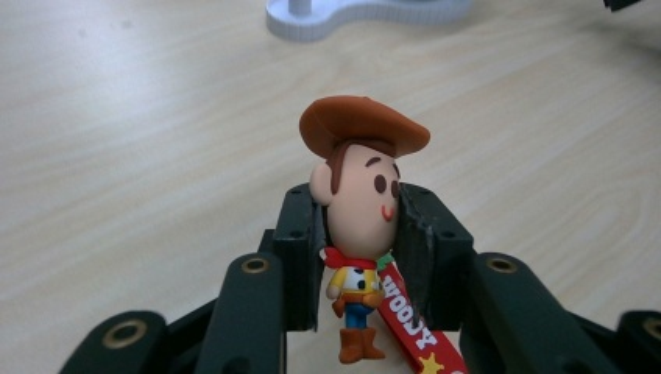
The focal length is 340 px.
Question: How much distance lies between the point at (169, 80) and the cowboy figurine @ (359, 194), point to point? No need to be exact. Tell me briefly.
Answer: Approximately 21 centimetres.

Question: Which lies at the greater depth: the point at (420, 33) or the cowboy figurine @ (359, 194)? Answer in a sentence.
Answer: The point at (420, 33) is the more distant one.

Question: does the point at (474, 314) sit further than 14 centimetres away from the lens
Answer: No

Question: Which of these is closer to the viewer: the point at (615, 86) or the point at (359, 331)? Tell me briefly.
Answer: Looks like the point at (359, 331).

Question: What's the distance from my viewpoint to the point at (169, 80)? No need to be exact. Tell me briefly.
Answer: Close to 24 centimetres.

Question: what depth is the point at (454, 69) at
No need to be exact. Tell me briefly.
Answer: 29 centimetres, roughly.

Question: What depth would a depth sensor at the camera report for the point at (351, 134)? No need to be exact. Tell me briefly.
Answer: Roughly 10 centimetres from the viewpoint.

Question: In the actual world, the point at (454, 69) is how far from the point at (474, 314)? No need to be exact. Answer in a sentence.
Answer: They're about 26 centimetres apart.

